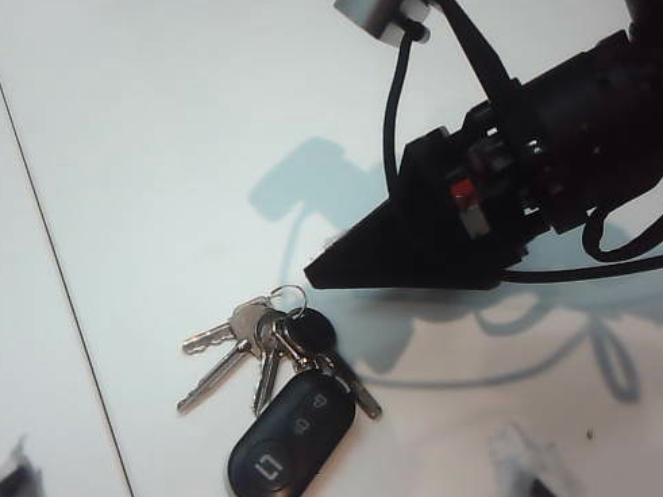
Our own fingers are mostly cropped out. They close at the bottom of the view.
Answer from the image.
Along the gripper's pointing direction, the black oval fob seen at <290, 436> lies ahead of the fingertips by 13 cm.
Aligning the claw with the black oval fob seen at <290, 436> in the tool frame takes 1 cm left and 12 cm down.
